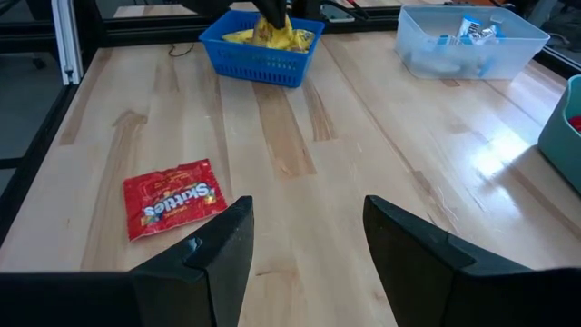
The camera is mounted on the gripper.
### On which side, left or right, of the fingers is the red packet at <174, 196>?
left

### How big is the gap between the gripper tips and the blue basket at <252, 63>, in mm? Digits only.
334

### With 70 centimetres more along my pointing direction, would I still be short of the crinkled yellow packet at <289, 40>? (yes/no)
No.

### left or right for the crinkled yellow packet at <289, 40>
left

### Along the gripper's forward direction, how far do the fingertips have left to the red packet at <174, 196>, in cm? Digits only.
14.3

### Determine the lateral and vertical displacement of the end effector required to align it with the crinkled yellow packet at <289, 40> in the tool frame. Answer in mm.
12 to the left, 69 up

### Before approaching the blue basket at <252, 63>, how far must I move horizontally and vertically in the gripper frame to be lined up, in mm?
61 to the left, 40 up

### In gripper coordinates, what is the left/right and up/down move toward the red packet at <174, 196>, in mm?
115 to the left, 68 down

